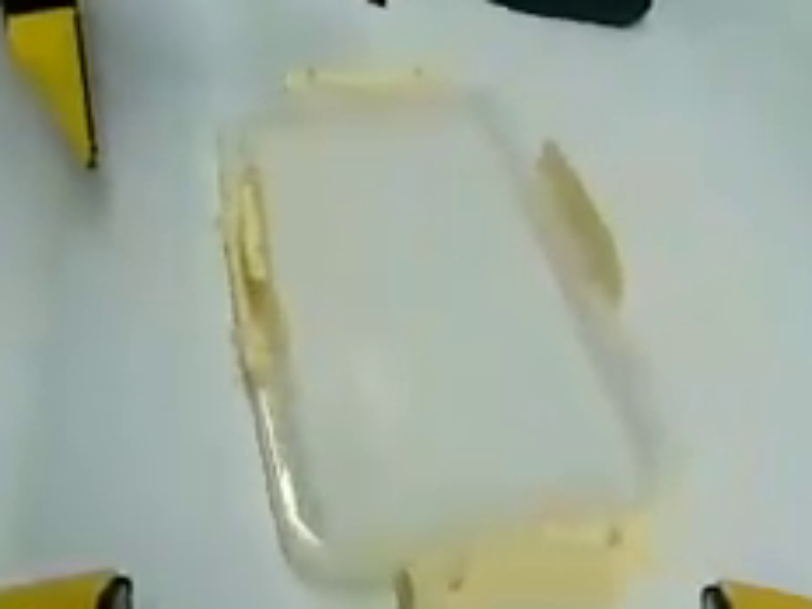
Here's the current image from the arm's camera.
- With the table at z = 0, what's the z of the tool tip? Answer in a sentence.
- The drop is 46 millimetres.
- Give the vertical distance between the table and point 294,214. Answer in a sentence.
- Its height is 0 millimetres.
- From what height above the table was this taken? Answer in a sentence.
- The camera is at 174 millimetres.
